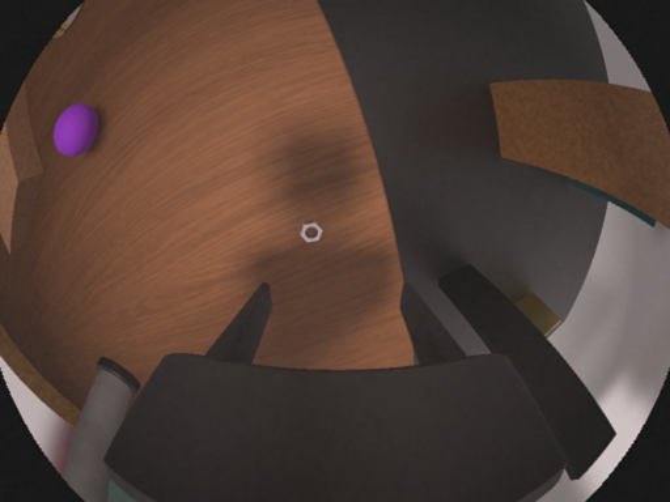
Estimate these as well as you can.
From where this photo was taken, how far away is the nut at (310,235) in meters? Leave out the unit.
0.151

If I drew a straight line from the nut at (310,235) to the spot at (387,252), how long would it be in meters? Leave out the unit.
0.063

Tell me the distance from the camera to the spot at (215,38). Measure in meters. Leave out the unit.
0.077

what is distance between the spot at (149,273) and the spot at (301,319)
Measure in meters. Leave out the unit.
0.144

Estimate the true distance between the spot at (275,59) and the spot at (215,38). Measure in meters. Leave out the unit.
0.047

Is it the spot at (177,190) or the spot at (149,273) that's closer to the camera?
spot at (177,190)

